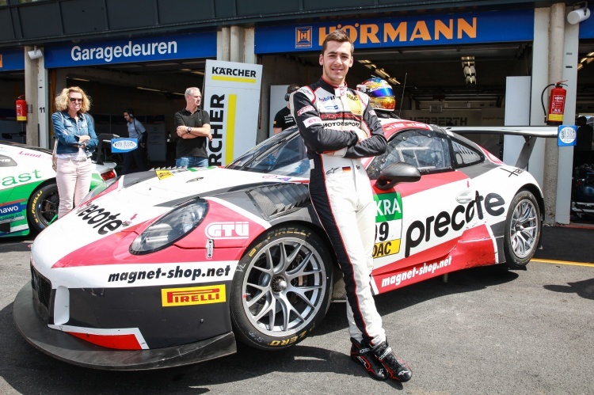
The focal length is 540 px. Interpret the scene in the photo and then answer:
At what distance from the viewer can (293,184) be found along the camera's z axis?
3227 mm

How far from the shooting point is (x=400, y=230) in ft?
11.6

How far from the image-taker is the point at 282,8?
1030cm

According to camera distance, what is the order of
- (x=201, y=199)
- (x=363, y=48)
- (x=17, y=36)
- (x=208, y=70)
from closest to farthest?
(x=201, y=199) < (x=208, y=70) < (x=363, y=48) < (x=17, y=36)

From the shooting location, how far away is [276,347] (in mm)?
2902

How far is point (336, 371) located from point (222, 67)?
6.57m

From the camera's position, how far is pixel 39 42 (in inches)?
548

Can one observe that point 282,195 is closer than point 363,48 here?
Yes

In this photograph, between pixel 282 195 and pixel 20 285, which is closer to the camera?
pixel 282 195

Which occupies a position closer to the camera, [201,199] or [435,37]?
[201,199]

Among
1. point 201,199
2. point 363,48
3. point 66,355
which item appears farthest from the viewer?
point 363,48

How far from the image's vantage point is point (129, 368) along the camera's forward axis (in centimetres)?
242

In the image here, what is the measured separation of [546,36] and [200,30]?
6802mm

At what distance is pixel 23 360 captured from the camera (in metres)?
2.96

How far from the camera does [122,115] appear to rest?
23062 mm

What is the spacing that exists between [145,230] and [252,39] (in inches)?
345

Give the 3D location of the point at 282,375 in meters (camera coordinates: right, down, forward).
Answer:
(-0.08, 0.95, 2.85)

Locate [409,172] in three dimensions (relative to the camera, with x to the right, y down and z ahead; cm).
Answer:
(68, -15, 323)

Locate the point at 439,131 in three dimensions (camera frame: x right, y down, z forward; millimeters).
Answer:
(1174, -546, 4402)

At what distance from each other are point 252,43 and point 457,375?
9.17 meters

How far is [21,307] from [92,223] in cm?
61

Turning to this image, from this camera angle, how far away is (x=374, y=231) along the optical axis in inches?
120

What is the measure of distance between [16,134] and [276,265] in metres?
20.3
